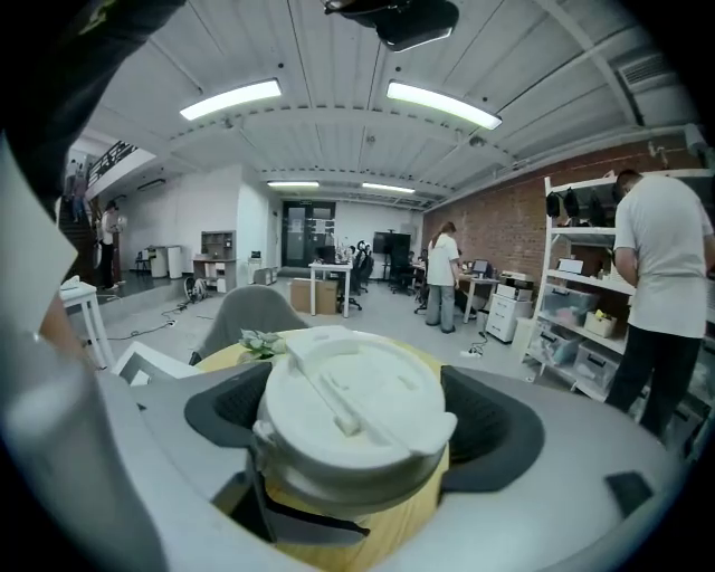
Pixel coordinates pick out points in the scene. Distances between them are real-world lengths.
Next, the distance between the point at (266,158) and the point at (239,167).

About 0.63 m apart.

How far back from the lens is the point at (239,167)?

The camera is 2.79 m from the point at (239,167).

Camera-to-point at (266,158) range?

Depth: 2.87 m.

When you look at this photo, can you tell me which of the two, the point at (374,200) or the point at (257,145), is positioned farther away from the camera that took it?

The point at (374,200), it's more distant.

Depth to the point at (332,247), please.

Around 2.47 m.

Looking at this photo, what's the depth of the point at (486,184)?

It's 2.53 m away.

